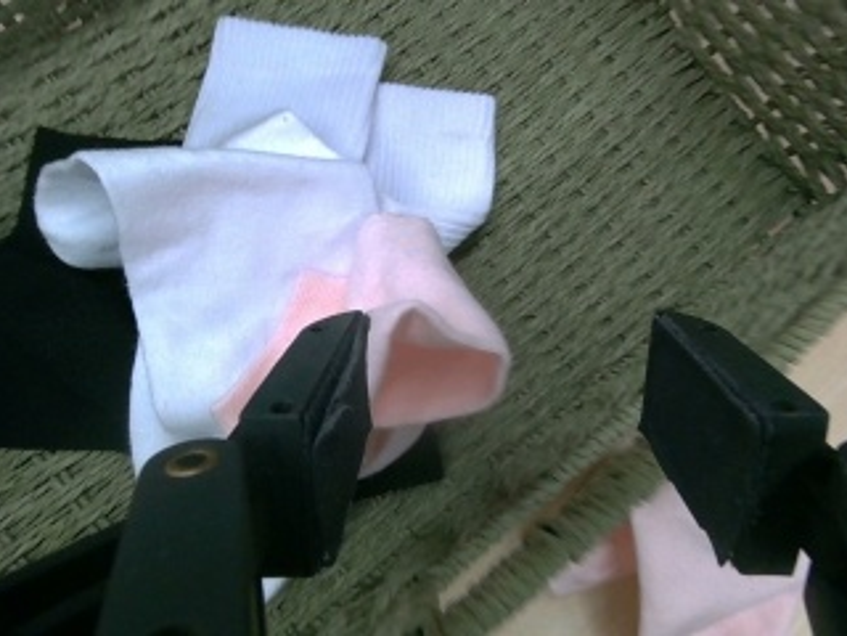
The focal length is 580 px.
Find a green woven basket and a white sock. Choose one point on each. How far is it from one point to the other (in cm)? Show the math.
Green woven basket: at (747, 141), depth ≈ 26.3 cm
White sock: at (295, 70), depth ≈ 23.0 cm
Difference in the image plane ≈ 20.0 cm
Depth difference = 26.3 - 23.0 = 3.3 cm
Straight-line distance = √(difference in the image plane² + depth difference²) = √(20.0² + 3.3²) = 20.3 cm
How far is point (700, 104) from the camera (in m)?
0.266
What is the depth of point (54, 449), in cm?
20.5
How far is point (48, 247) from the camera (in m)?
0.200
